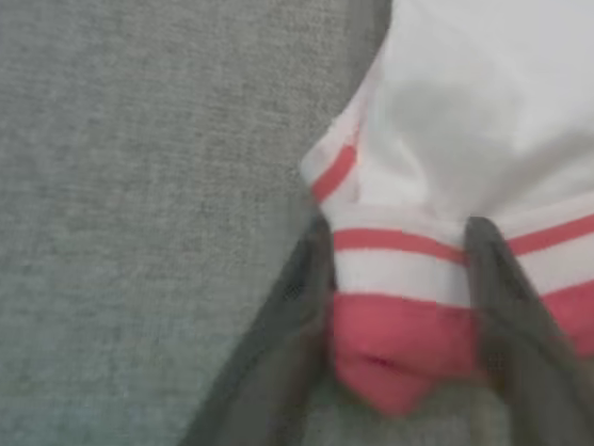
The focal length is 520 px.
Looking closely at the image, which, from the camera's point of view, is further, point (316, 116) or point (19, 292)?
point (316, 116)

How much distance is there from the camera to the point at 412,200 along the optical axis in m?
0.102

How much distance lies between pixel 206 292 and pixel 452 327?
0.140 ft

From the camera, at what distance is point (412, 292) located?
93 mm

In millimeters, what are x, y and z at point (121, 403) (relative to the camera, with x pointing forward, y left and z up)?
(84, 25, -27)

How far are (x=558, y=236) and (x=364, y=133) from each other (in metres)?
0.046

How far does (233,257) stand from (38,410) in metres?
0.035

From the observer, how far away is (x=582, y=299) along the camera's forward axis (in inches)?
3.80

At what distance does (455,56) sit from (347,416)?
0.077m

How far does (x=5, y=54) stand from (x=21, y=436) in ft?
0.213

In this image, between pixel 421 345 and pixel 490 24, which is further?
pixel 490 24

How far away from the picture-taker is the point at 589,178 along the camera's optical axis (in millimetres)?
105

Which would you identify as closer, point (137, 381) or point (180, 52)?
point (137, 381)

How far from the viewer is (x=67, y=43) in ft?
0.345

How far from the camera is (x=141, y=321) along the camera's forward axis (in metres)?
0.089

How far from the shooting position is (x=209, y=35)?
0.365 feet

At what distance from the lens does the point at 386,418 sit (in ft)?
0.293

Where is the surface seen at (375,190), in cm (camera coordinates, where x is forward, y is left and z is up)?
(10.2, -1.6, 0.6)

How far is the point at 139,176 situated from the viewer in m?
0.097

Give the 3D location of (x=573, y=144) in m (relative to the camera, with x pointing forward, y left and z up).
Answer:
(0.103, -0.059, 0.017)

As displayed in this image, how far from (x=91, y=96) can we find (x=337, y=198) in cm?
4.8
